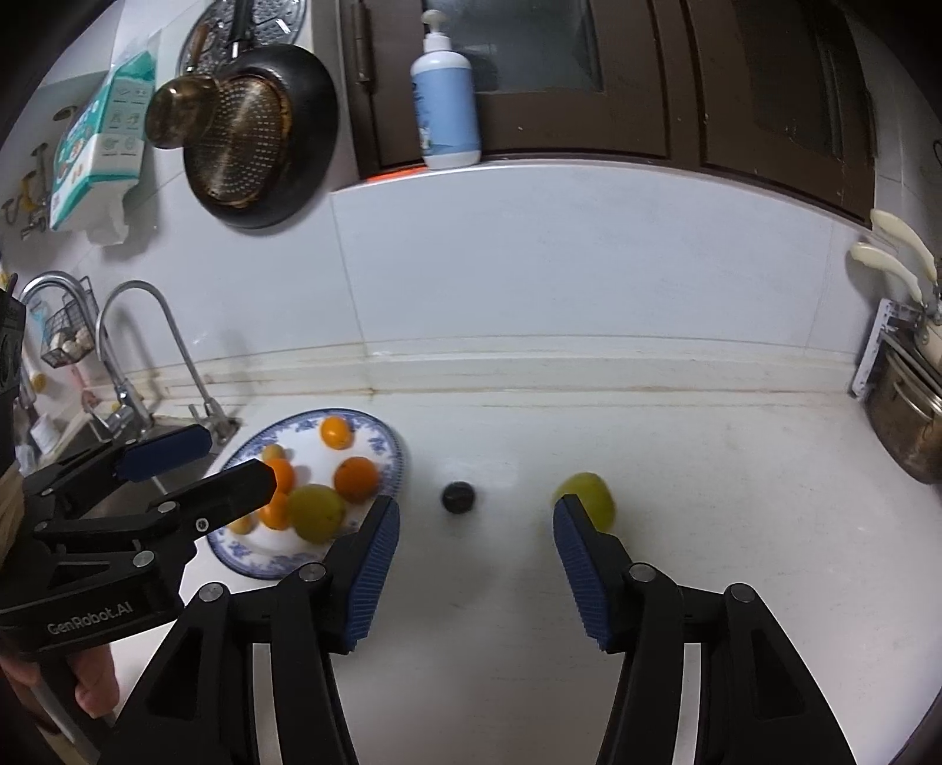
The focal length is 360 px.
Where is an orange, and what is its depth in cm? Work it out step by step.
Position in the image: (335, 428)
Edges: (328, 416), (344, 449)
Apparent span = √((344 − 328)² + (449 − 416)²) = 37 px
Real span ≈ 3.8 cm
Distance = focal length × real span ÷ apparent span = 360 × 3.8 ÷ 37 = 37.0 cm
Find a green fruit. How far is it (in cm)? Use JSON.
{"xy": [593, 484], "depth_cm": 24.2}
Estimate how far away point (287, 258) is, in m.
0.368
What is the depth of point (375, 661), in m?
0.193
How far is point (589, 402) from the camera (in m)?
0.393
